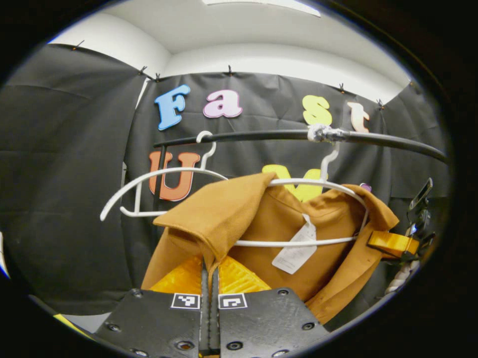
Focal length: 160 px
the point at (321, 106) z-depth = 71 centimeters
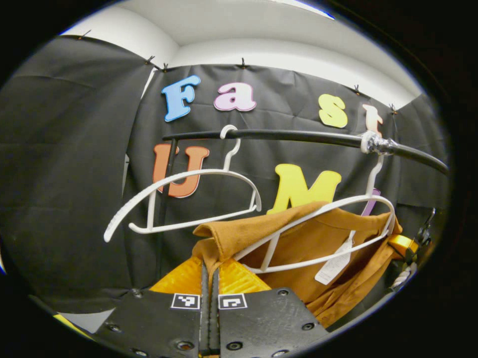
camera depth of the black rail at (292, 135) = 20 centimeters
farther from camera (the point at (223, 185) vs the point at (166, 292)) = The point at (223, 185)
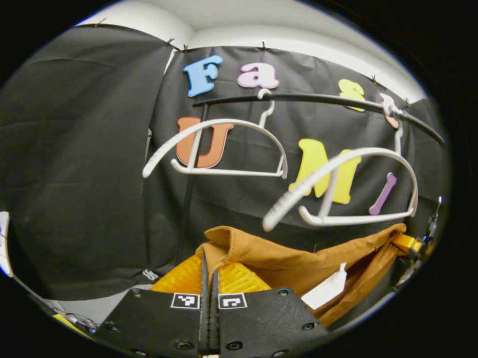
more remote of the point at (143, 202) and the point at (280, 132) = The point at (143, 202)
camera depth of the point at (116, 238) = 65 centimeters
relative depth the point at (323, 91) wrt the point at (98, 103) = 18 centimeters
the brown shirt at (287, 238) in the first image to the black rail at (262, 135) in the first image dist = 17 centimeters
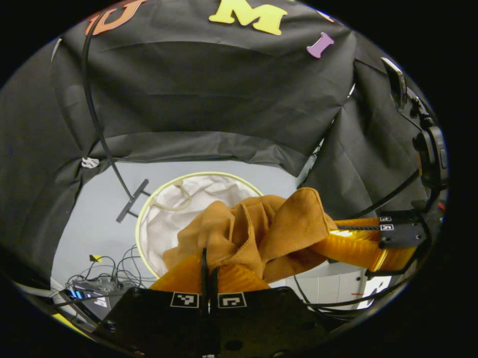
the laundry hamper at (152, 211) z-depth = 39 centimeters
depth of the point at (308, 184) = 115 centimeters
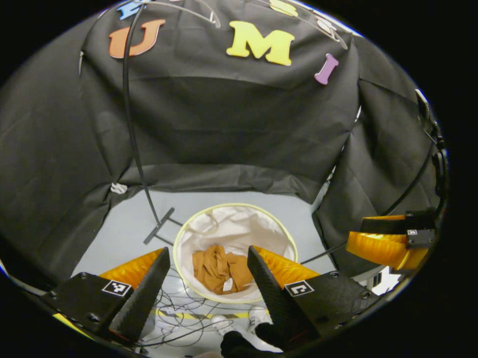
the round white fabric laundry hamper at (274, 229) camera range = 52 centimeters
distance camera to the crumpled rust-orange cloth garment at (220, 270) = 45 centimeters
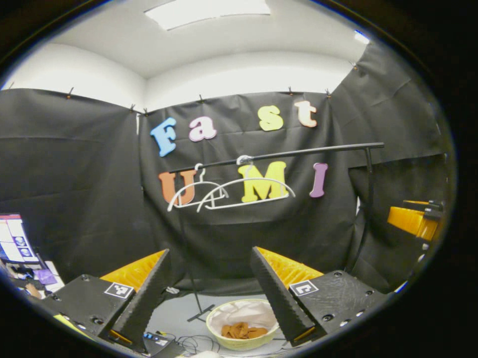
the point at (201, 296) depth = 109 centimeters
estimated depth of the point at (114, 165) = 86 centimeters
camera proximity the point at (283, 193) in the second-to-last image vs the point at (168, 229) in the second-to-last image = The point at (168, 229) in the second-to-last image
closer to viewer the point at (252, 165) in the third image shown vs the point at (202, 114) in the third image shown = The point at (202, 114) in the third image shown
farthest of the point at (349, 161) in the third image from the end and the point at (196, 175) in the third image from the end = The point at (349, 161) in the third image from the end
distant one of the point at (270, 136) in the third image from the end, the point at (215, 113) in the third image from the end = The point at (270, 136) in the third image from the end
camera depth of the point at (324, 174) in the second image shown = 64 centimeters
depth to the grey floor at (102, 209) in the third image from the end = 69 centimeters
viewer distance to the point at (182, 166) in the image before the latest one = 101 centimeters
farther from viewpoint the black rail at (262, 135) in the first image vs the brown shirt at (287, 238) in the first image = The black rail
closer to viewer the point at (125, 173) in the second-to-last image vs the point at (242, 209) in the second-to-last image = The point at (242, 209) in the second-to-last image
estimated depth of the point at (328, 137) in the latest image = 103 centimeters
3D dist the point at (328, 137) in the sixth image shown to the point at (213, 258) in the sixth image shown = 135 centimeters
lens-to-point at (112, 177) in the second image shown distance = 62 centimeters
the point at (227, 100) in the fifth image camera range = 69 centimeters
